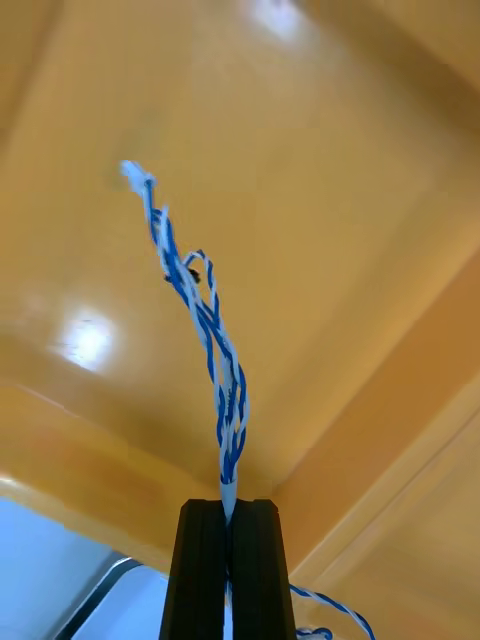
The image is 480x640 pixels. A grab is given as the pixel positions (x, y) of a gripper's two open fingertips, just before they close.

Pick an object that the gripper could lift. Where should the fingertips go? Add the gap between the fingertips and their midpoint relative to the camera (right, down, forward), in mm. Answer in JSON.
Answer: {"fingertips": [[205, 342], [256, 397]], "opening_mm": 36, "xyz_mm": [0, 23, 179]}

